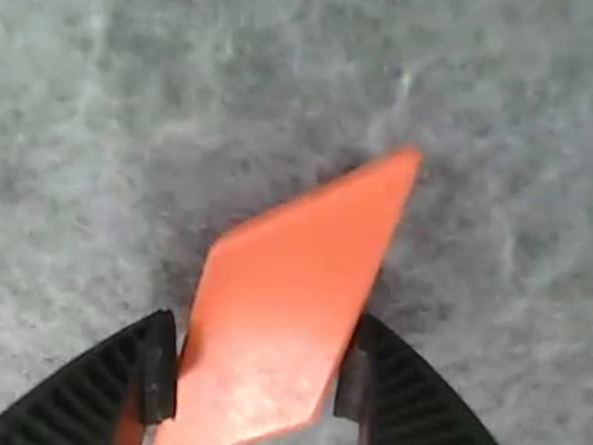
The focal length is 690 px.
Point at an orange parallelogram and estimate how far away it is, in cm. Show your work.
Pixel: (290, 313)
Opposite edges: (201, 278), (349, 338)
Size in pixels = sqrt((349 - 201)**2 + (338 - 278)**2) = 160 px
Real size ~ 2.5 cm
Distance from the camera = focal length * real size / size in pixels = 690 * 2.5 / 160 = 10.8 cm
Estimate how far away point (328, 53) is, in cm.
10.0
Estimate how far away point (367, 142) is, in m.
0.11
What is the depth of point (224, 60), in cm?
10.1
